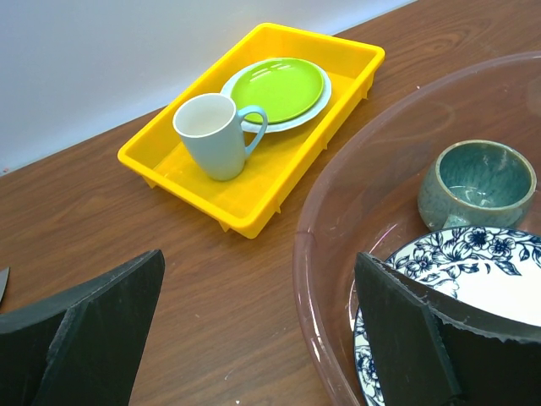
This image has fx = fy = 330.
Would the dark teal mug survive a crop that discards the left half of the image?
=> yes
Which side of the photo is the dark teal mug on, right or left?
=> right
